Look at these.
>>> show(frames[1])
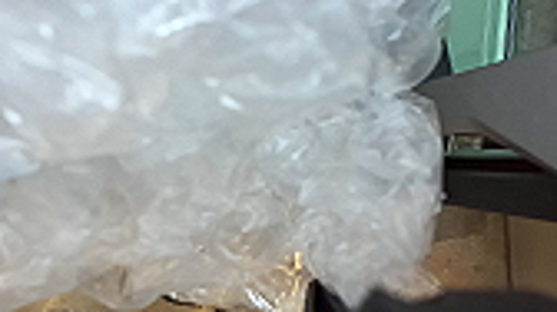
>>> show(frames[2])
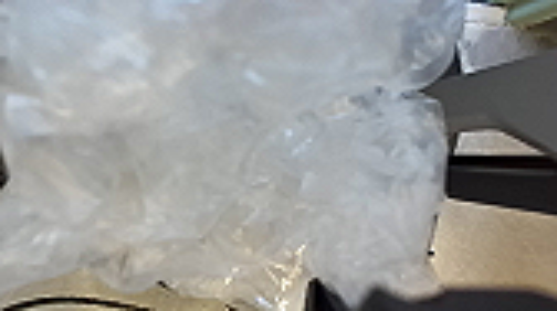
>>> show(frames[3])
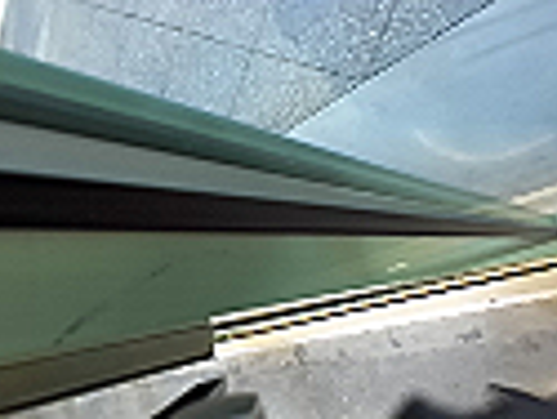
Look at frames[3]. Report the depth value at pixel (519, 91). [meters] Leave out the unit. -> 0.858
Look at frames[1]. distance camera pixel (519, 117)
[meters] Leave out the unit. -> 0.171
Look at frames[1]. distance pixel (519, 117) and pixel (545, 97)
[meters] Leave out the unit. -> 0.015
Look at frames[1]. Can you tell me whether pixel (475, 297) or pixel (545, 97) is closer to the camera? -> pixel (475, 297)
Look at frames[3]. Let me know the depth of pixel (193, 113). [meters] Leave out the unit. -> 0.181
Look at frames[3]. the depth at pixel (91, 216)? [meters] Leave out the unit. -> 0.144
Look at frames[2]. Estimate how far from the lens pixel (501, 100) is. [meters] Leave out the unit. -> 0.211
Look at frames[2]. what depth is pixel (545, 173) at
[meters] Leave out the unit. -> 0.208
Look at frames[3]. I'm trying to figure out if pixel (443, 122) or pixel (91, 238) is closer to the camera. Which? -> pixel (91, 238)
